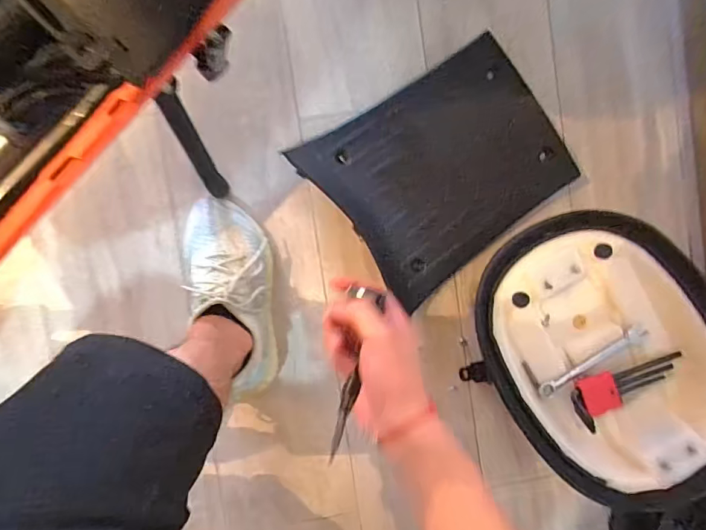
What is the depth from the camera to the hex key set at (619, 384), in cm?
63.0
